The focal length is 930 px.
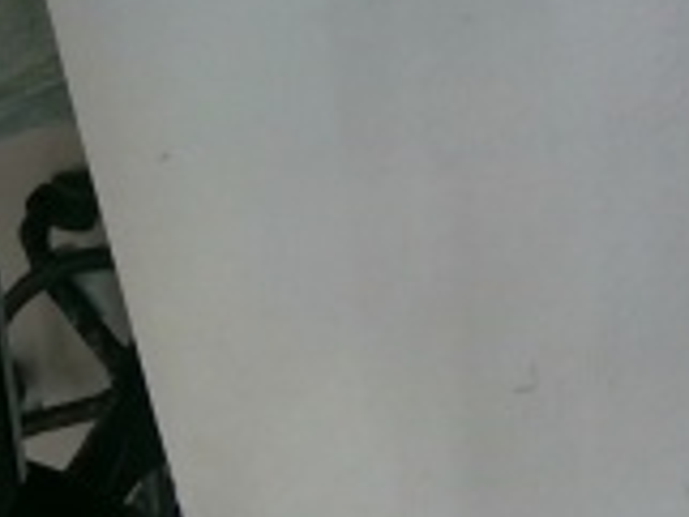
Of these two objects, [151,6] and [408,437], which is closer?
[151,6]

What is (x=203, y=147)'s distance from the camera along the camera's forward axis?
227 mm

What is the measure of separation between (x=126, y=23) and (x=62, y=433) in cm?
76.7

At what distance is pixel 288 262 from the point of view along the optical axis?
0.773 feet

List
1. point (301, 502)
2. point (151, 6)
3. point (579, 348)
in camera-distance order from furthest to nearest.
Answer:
point (301, 502)
point (579, 348)
point (151, 6)

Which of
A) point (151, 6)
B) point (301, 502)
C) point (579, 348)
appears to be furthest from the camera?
point (301, 502)

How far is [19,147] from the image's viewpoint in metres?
0.907

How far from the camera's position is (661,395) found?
0.240m

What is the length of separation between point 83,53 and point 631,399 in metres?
0.162

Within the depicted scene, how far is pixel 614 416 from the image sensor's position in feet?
0.797

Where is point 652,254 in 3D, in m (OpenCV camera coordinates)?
(0.076, -0.001, 0.228)

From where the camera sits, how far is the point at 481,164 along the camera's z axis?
0.733 ft

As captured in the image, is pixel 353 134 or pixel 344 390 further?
pixel 344 390

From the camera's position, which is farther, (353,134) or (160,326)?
(160,326)

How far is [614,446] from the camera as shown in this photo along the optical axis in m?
0.246

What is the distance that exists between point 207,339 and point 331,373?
34mm

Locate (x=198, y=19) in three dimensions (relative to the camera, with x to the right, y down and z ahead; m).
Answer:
(-0.034, -0.056, 0.217)

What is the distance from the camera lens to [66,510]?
498 mm

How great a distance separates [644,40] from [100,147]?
132 millimetres

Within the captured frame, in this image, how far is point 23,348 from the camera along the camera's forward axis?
36.80 inches

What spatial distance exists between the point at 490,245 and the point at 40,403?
0.817 m

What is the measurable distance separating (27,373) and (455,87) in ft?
2.690

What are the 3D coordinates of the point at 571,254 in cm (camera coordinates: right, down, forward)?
(5.6, -0.1, 22.9)
